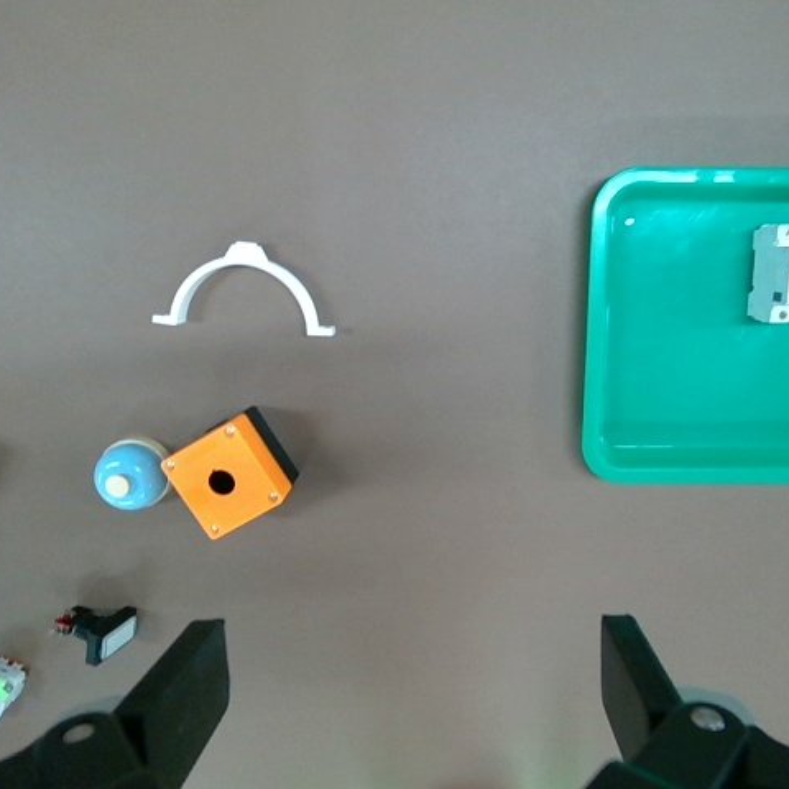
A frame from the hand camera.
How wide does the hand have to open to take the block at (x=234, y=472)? Roughly 8.9 cm.
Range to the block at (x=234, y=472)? It's 51.3 cm away.
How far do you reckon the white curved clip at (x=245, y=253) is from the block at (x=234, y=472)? I'd say 17.9 cm.
